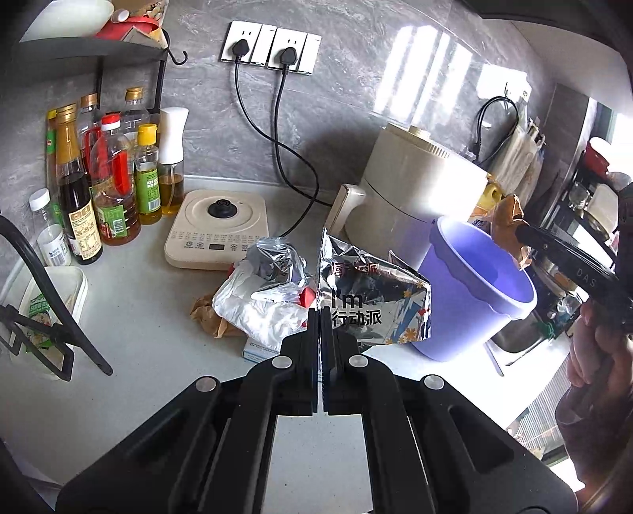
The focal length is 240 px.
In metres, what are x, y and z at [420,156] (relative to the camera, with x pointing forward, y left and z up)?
(0.322, -0.157, 0.146)

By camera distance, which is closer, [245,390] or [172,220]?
[245,390]

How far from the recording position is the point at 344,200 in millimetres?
408

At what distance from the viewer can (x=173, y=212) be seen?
428mm

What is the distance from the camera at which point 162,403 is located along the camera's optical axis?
182 millimetres

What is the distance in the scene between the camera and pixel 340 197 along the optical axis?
420 millimetres

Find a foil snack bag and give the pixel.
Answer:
(372,301)

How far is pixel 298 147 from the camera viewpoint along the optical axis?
19.07 inches

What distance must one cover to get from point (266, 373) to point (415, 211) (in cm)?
35.5

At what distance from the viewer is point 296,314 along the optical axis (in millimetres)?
283

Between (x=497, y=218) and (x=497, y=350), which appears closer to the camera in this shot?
(x=497, y=218)

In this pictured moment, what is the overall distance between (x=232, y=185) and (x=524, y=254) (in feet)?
1.718

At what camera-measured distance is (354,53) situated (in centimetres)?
36.3

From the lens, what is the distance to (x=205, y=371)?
9.12 inches

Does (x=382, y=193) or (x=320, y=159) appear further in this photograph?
(x=320, y=159)

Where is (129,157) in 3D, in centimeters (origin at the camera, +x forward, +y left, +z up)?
(27.2, 28.7, 14.8)

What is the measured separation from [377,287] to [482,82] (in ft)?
2.278

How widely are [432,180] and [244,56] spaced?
398 mm
